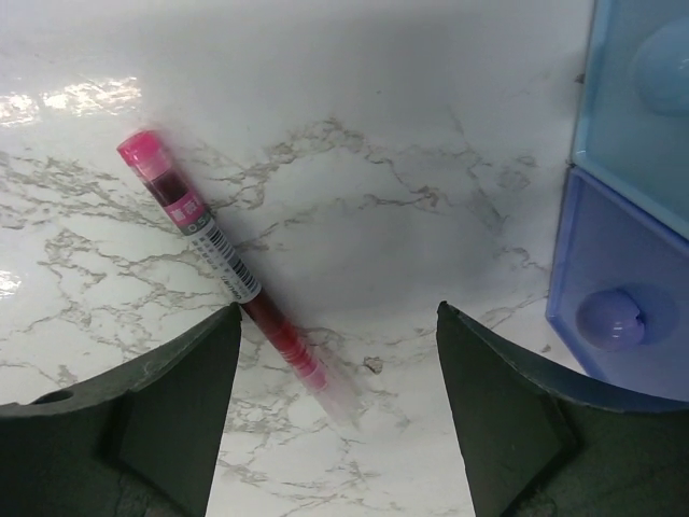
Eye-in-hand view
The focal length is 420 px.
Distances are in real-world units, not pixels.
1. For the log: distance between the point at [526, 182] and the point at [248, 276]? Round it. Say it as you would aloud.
four inches
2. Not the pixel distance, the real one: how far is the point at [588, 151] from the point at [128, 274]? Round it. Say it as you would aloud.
six inches
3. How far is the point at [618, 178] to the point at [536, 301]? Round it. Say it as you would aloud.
three inches
